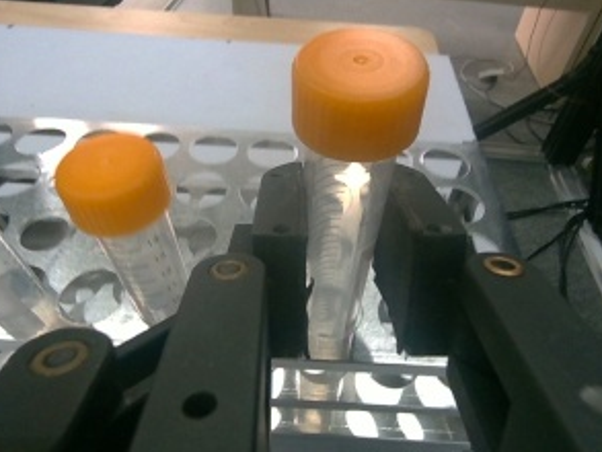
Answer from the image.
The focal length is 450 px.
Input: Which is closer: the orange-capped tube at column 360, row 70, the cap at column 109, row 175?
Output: The orange-capped tube.
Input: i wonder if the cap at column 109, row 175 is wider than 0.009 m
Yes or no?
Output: Yes.
